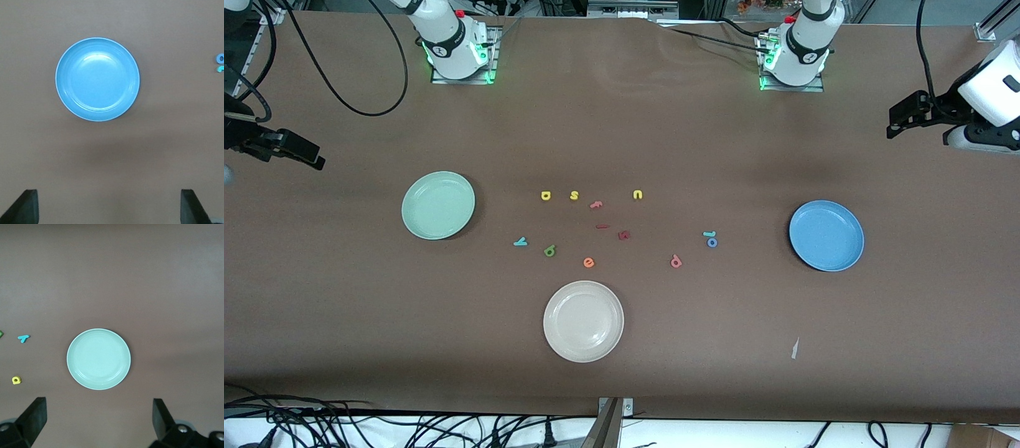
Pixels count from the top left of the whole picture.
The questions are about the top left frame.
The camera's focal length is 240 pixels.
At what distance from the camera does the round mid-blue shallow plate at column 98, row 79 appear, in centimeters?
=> The depth is 58.4 centimeters.
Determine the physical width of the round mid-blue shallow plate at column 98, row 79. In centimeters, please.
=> Looks like 19.9 centimeters.
